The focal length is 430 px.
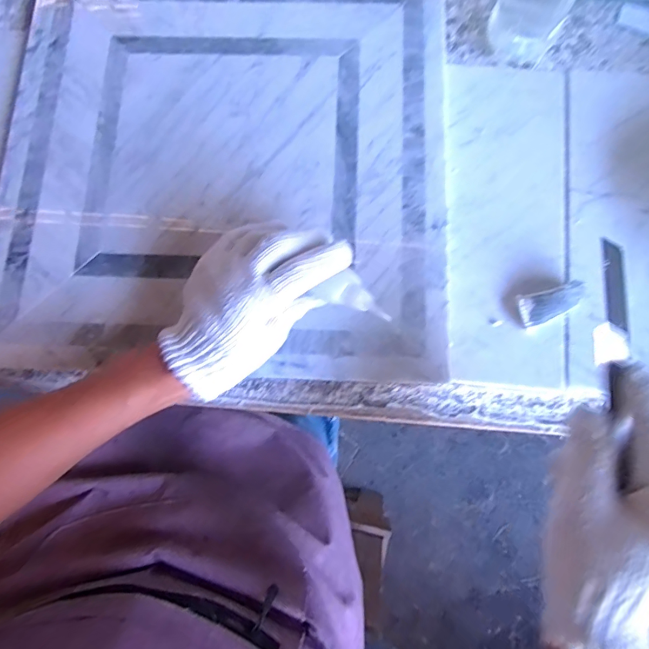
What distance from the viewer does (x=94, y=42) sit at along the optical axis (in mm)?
406

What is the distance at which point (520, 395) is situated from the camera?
35.9cm

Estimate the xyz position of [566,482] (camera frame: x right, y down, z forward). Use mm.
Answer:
(137, 89, 241)

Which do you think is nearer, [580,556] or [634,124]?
[580,556]

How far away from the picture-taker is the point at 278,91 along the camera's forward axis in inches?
15.29

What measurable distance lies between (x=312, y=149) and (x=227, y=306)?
180 millimetres

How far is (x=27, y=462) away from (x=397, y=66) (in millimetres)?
429

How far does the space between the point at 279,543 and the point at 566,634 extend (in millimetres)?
252

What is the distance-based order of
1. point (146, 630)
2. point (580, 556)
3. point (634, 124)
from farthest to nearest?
point (634, 124) → point (146, 630) → point (580, 556)

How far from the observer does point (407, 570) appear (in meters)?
1.07

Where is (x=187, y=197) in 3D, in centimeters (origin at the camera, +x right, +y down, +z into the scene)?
(-12.0, -11.2, 37.6)

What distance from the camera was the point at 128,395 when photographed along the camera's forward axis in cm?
29.8

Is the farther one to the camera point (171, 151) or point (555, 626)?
point (171, 151)

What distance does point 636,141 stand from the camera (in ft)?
1.25

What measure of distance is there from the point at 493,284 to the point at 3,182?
0.45 metres

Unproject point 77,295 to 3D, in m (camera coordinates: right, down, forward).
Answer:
(-0.209, -0.025, 0.367)

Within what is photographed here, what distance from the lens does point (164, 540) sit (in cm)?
40.5

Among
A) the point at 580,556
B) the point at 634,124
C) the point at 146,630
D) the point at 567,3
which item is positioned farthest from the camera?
the point at 634,124

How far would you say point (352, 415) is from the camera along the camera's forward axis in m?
0.37

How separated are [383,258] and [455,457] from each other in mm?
881

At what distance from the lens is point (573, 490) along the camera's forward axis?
0.24 m

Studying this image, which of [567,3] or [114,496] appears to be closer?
[567,3]

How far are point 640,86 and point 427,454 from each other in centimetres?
90.5
